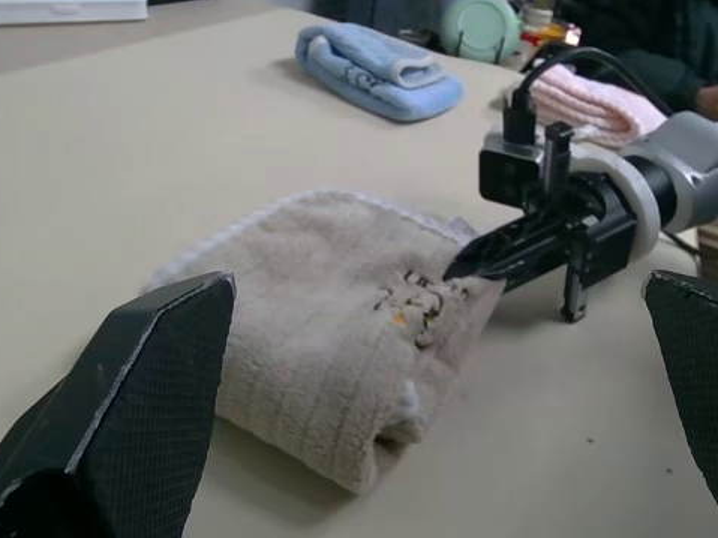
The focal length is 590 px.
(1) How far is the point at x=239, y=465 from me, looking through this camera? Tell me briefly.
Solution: The point at x=239, y=465 sits about 230 millimeters away.
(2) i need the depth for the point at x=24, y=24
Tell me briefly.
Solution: Somewhere near 624 millimeters.
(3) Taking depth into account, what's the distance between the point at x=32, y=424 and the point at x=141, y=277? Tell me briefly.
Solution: I get 267 millimeters.
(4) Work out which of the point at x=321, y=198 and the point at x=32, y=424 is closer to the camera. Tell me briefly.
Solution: Going with the point at x=32, y=424.
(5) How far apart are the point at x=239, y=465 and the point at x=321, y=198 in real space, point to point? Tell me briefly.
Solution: Roughly 152 millimeters in a straight line.
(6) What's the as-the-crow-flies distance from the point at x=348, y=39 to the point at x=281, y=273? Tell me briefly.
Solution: Straight line: 398 millimeters.
